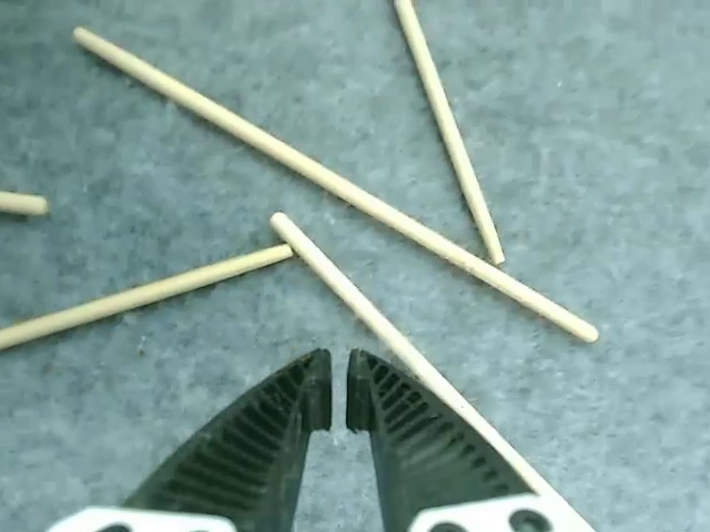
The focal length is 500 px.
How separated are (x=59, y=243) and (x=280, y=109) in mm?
78

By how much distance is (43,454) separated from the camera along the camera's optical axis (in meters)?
0.144

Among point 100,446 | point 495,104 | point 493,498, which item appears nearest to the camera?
point 493,498

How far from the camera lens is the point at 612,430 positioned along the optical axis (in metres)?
0.171

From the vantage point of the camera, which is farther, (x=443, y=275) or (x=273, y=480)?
(x=443, y=275)

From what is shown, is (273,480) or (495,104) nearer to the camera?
(273,480)

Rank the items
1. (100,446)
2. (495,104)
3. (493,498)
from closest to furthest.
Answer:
(493,498), (100,446), (495,104)

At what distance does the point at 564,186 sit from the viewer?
0.573 ft

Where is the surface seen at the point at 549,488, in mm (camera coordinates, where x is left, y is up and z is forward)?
(-60, -73, 165)

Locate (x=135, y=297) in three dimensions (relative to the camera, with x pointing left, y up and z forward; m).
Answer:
(0.068, -0.009, 0.148)

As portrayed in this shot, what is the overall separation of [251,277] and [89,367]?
0.053m

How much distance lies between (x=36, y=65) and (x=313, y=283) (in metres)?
0.106

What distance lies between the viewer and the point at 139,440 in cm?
14.9

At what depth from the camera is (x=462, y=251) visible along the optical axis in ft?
0.539

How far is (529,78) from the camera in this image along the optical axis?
0.175 m

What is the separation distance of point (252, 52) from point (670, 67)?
0.493 ft

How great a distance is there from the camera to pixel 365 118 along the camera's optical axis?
0.544 feet

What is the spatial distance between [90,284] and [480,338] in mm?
123

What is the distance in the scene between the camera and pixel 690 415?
17.6cm

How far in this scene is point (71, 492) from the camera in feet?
0.475

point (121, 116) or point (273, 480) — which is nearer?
point (273, 480)

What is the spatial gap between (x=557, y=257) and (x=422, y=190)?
5.3 cm

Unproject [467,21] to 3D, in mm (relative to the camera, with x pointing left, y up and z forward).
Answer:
(-34, 85, 173)
